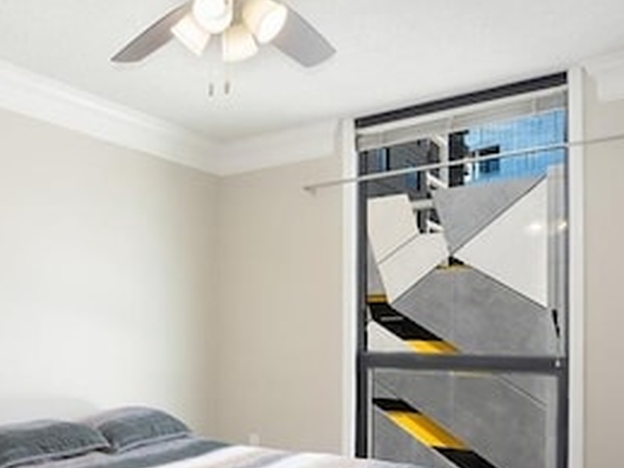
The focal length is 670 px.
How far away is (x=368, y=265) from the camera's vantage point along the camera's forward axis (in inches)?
169

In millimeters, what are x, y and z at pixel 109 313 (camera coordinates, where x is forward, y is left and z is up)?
(3793, 1214, -471)

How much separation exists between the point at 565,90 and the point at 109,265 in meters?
2.62

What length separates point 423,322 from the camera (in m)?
4.09

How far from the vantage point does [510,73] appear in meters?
3.79

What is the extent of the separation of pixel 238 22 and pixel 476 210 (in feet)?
7.40

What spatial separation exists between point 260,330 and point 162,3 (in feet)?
7.75

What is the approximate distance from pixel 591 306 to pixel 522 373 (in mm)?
494

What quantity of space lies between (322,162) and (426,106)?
69 centimetres

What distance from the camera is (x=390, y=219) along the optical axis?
426 centimetres

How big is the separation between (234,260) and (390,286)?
44.0 inches

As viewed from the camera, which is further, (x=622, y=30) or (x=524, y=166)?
(x=524, y=166)

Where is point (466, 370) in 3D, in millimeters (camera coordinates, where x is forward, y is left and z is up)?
(3917, -832, -788)

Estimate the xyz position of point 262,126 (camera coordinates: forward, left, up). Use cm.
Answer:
(441, 35, 67)

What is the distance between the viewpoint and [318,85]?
3765 millimetres

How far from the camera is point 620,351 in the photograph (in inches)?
139

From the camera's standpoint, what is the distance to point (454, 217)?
409 cm

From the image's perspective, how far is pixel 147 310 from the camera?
161 inches

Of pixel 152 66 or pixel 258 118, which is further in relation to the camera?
pixel 258 118

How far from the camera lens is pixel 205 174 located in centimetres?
470
